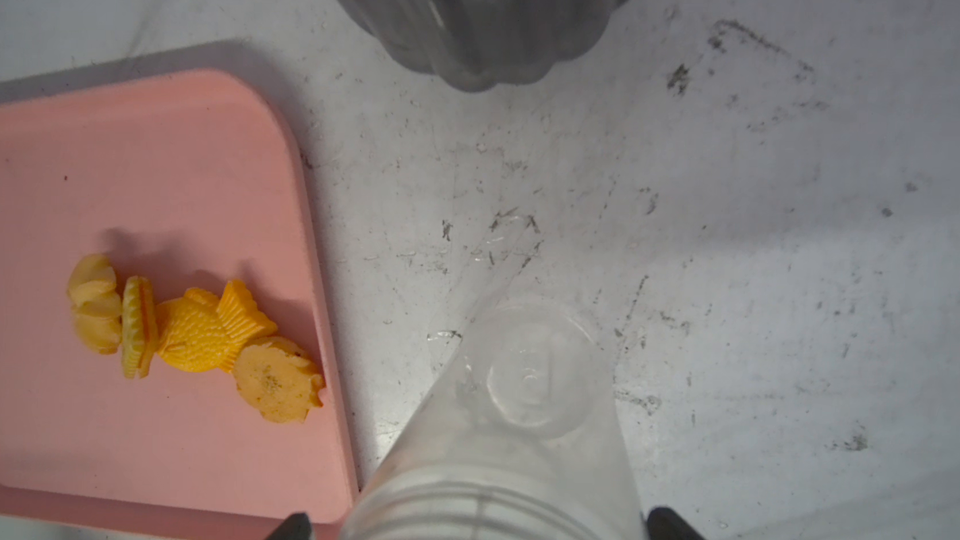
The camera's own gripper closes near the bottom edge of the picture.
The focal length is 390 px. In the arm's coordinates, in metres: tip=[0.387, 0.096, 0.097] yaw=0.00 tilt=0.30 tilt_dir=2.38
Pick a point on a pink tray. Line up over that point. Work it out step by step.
Pink tray: pixel (20, 154)
Spot straight below the gripper: (518, 385)
Offset right in the picture ~ -0.247 m
Offset up in the picture ~ 0.094 m
Picture right, in the arm's axes = (cos(yaw), sin(yaw)) = (cos(0.00), sin(0.00)) = (1.000, 0.000)
Picture up, in the arm's axes = (-sin(yaw), cos(yaw)) = (0.000, 1.000)
Move = offset right * picture right + offset up * picture up = -0.247 * (1.000, 0.000) + 0.094 * (0.000, 1.000) = (-0.247, 0.094) m
New position = tip + move = (0.387, 0.096) + (-0.247, 0.094) = (0.140, 0.190) m
Distance to move = sqrt((-0.247)**2 + 0.094**2) = 0.264 m
Lined up before the move (within 0.02 m)? 0.264 >= 0.02, so no
